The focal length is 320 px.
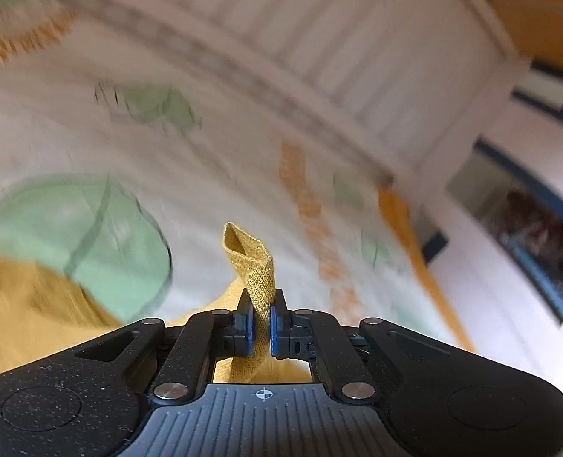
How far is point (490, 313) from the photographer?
724 mm

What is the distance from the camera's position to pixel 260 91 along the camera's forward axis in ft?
3.15

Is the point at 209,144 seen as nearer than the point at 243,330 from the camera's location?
No

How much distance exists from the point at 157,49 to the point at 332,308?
0.85m

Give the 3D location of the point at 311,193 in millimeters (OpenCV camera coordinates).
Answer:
(80, -93, 832)

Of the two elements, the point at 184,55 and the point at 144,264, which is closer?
the point at 144,264

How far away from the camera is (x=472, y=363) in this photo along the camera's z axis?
2.57 inches

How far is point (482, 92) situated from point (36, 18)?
1593 millimetres

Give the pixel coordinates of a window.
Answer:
(531, 221)

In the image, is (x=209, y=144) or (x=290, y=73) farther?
(x=290, y=73)

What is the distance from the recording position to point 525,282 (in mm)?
659

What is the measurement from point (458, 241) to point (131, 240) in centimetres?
95.4

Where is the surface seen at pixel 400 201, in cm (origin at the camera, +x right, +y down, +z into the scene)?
(44.1, -9.7, 110.8)

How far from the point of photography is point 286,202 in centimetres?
68.7

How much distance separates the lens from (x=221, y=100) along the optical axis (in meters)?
0.87

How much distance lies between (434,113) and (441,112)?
36mm

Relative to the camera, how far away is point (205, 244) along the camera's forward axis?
0.41 meters

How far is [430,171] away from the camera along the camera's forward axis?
3.819 feet
